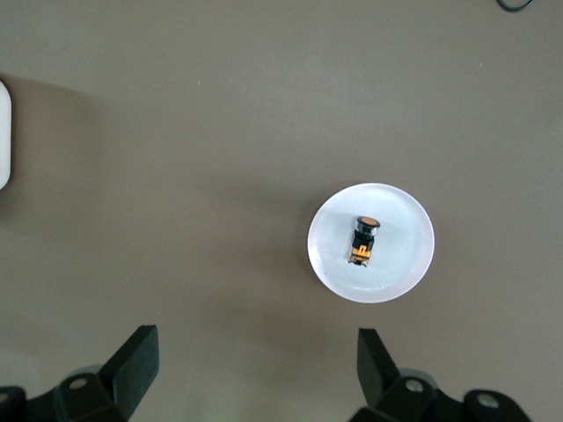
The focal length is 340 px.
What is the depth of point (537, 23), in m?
0.440
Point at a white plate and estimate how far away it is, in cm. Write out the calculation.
Position in the image: (403, 246)
Endpoints: (327, 286), (415, 199)
Size in pixels = √((415 − 327)² + (286 − 199)²) = 124 px
True size ≈ 18.5 cm
Depth = focal length × true size / size in pixels = 340 × 18.5 / 124 = 50.7 cm
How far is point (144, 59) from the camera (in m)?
0.509
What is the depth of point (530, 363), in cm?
53.0
